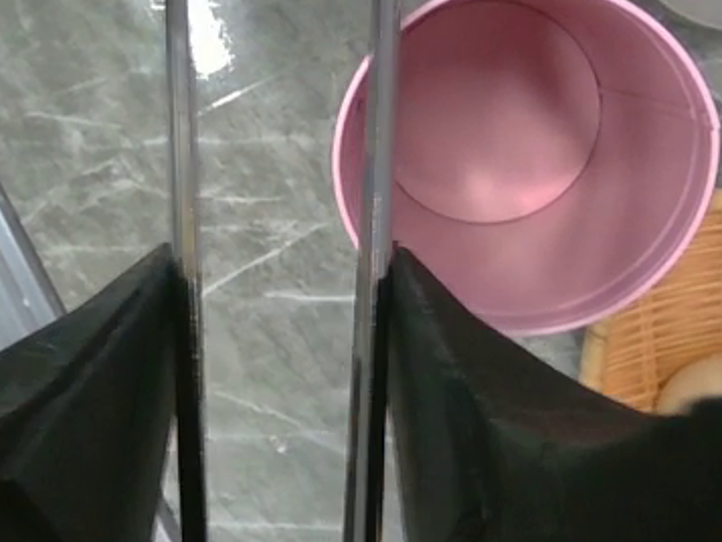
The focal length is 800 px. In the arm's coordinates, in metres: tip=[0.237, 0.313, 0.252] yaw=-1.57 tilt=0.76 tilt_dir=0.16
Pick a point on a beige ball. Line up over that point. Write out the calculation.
Beige ball: pixel (720, 375)
Spot straight below the gripper: (339, 190)
Gap right in the image: about 0.155 m
Gap up in the image: about -0.100 m
Image right, in the arm's axes = (cos(yaw), sin(yaw)) = (cos(-1.57), sin(-1.57)) = (0.001, -1.000)
Image up, in the arm's axes = (-sin(yaw), cos(yaw)) = (1.000, 0.001)
Move = gap right * image right + gap up * image up = 0.155 * (0.001, -1.000) + (-0.100) * (1.000, 0.001) = (-0.100, -0.155) m
Target = tip + move = (0.237, 0.313) + (-0.100, -0.155) = (0.137, 0.158) m
Distance to move = sqrt((-0.100)^2 + (-0.155)^2) = 0.184 m
Lined up already (within 0.02 m)? 0.184 >= 0.02, so no
